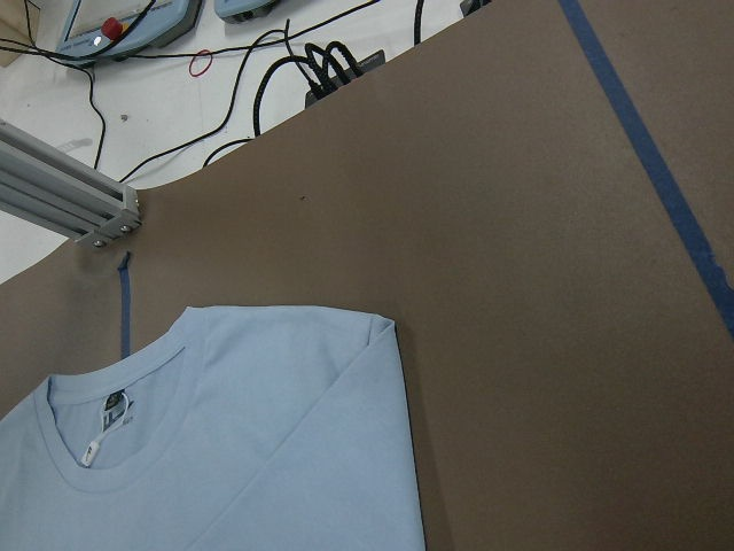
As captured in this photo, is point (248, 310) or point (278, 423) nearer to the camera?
point (278, 423)

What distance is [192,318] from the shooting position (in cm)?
40.5

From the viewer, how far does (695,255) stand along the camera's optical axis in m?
0.262

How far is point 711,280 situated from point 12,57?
1.180 meters

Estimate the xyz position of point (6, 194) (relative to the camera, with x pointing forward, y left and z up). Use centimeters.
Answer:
(39.9, 27.3, 6.0)

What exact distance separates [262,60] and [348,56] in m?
0.203

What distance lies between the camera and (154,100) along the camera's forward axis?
725 mm

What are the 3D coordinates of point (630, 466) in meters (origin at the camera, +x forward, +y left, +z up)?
(0.247, -0.122, -0.090)

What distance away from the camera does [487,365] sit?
29.3 centimetres

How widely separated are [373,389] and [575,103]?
20.9 cm

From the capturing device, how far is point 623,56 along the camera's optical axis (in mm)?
314

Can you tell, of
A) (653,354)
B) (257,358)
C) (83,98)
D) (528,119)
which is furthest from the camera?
(83,98)

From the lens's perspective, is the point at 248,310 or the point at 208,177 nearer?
the point at 248,310

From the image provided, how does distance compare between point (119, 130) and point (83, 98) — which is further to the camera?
point (83, 98)

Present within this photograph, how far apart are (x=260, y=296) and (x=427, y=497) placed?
181 mm

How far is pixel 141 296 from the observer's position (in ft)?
1.461

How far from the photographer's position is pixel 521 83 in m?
0.341

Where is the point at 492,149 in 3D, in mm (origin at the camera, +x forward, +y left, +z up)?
(334, -78, 78)

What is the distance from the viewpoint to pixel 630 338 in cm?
26.4

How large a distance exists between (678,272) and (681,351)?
0.040 metres

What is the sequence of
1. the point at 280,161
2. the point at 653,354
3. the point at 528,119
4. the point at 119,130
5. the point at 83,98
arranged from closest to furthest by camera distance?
1. the point at 653,354
2. the point at 528,119
3. the point at 280,161
4. the point at 119,130
5. the point at 83,98

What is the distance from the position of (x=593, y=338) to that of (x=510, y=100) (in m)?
0.161

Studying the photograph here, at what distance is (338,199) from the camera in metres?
0.380
